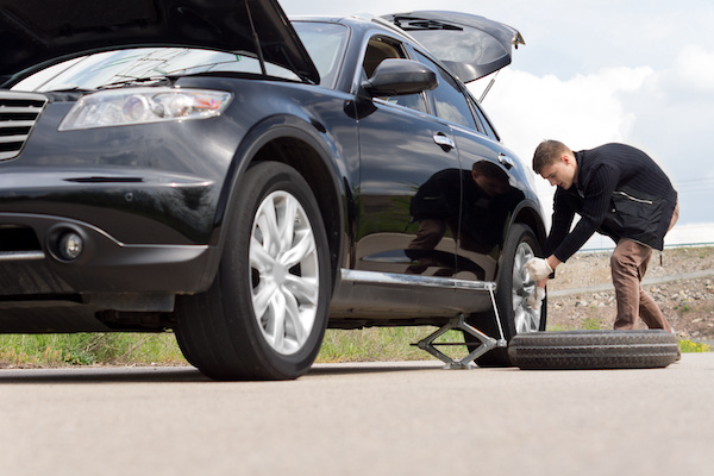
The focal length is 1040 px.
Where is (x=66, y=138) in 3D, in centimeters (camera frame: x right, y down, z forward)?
(-110, -38, 393)

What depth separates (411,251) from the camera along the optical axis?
5.30 m

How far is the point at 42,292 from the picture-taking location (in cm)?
392

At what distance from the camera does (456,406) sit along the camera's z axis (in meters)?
3.05

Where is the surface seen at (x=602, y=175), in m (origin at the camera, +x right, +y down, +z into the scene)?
(1.59, -0.40, 6.72)

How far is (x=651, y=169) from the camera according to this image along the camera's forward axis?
7.02m

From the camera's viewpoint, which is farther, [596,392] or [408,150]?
[408,150]

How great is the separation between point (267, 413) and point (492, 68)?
5.49 m

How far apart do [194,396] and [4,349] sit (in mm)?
3909

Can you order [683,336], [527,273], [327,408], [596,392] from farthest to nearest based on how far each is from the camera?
[683,336] → [527,273] → [596,392] → [327,408]

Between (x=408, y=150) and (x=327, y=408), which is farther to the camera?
(x=408, y=150)

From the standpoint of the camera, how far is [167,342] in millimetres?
7801

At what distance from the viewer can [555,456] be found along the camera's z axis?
211 cm

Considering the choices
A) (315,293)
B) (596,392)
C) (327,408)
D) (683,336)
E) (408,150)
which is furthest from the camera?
(683,336)

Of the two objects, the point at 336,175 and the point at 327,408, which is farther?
the point at 336,175

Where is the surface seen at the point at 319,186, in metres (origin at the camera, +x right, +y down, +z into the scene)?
(-0.17, -0.23, 4.65)

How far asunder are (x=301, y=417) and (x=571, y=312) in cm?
3032

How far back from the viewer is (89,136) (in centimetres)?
392

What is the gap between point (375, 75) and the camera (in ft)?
16.4

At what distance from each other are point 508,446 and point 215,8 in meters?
2.84

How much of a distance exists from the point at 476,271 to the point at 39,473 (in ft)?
14.0

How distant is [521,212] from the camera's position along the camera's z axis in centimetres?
686

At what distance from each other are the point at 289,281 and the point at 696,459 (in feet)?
8.25
